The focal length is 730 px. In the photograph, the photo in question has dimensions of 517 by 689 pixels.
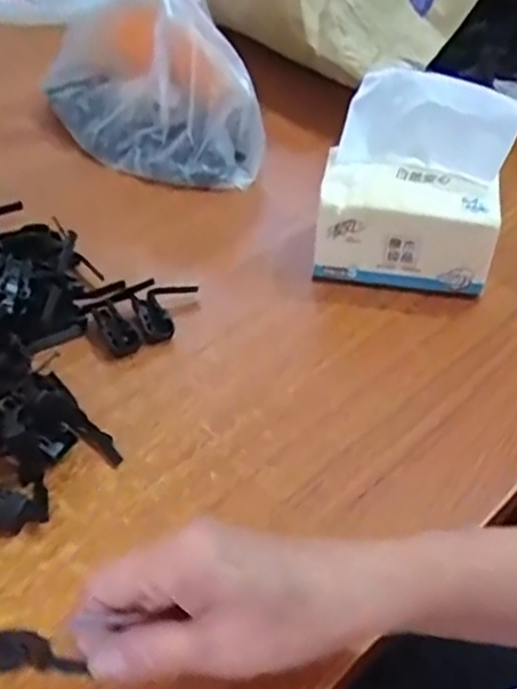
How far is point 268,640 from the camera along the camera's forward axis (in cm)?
27.0

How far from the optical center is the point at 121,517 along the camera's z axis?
0.408m

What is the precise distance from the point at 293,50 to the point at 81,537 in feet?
1.925

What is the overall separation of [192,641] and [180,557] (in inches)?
1.33

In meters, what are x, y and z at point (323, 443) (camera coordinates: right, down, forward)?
(0.041, 0.063, 0.452)

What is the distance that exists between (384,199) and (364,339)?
9.9cm

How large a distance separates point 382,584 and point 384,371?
0.245 metres

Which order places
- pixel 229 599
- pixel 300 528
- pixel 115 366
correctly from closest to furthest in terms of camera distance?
1. pixel 229 599
2. pixel 300 528
3. pixel 115 366

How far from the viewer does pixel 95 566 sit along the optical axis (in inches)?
15.07

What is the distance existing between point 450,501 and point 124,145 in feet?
1.461

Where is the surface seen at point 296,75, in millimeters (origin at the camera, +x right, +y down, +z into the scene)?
(43, -283, 835)

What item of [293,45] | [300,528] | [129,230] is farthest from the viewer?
[293,45]

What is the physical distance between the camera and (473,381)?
1.626ft

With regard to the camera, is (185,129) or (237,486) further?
(185,129)

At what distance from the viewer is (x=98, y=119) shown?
0.707 m

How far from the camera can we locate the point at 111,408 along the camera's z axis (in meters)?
0.471

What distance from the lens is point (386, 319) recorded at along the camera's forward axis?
544 mm

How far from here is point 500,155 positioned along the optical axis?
1.742ft

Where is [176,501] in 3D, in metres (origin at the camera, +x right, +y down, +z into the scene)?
(-0.047, 0.091, 0.416)

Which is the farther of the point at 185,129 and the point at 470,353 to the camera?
the point at 185,129

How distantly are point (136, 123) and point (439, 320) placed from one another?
32.6cm

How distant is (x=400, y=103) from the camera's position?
1.752 feet
